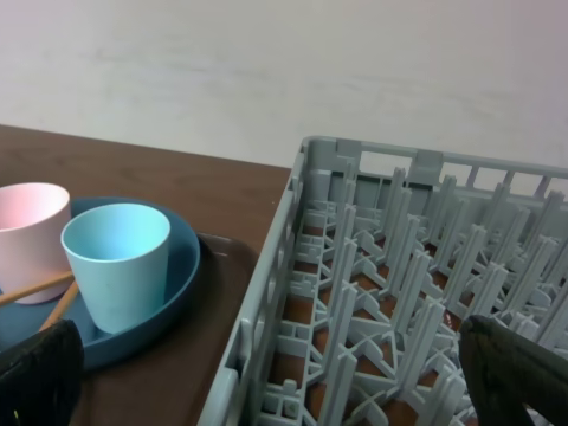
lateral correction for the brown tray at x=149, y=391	left
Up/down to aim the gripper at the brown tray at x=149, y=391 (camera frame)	down
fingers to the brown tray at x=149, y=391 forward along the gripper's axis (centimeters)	12
